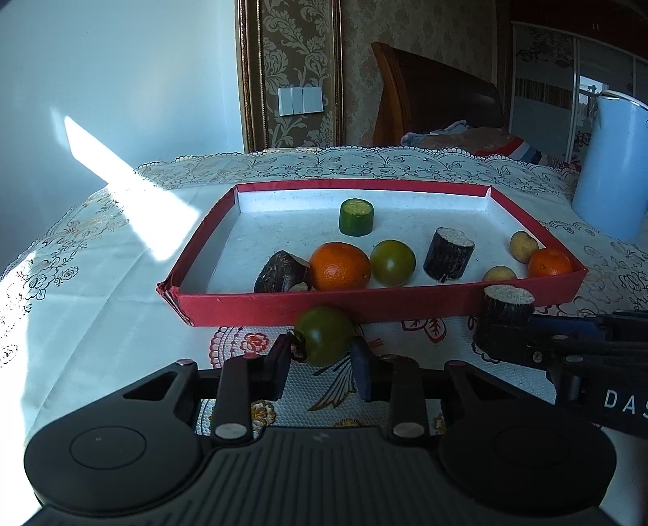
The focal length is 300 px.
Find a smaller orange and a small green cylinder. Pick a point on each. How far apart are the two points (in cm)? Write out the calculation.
Smaller orange: at (549, 263), depth ≈ 19.4 cm
Small green cylinder: at (357, 217), depth ≈ 27.2 cm
Difference in the image plane ≈ 15.9 cm
Depth difference = 27.2 - 19.4 = 7.8 cm
Distance = √(difference in the image plane² + depth difference²) = √(15.9² + 7.8²) = 17.7 cm
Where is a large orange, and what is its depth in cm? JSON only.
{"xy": [340, 266], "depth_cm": 19.3}
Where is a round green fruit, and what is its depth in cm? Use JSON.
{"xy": [324, 340], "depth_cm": 14.9}
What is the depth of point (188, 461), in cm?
4.7
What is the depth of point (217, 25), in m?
0.60
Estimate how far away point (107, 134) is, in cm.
57.7
